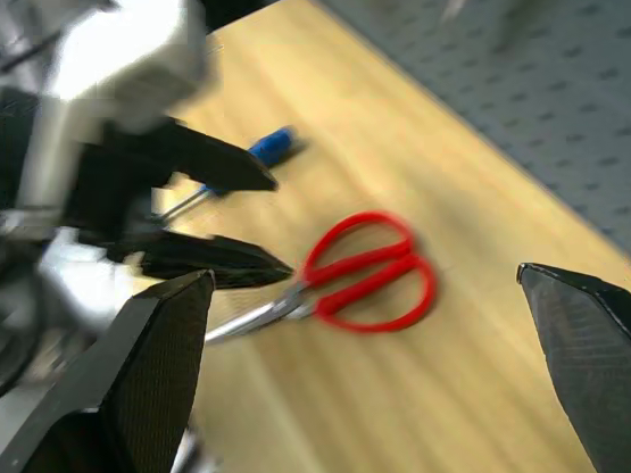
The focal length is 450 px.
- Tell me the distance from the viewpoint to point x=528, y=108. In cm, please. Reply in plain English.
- From the viewpoint of this photo, point x=528, y=108 is 30.7 cm away.
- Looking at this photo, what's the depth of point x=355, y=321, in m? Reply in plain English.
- From where the picture was taken, point x=355, y=321 is about 0.306 m away.
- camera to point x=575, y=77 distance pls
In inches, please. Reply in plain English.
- Measured from the camera, point x=575, y=77 is 10.3 in away.
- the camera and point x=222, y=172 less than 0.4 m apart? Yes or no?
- Yes.
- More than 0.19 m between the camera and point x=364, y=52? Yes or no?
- Yes.
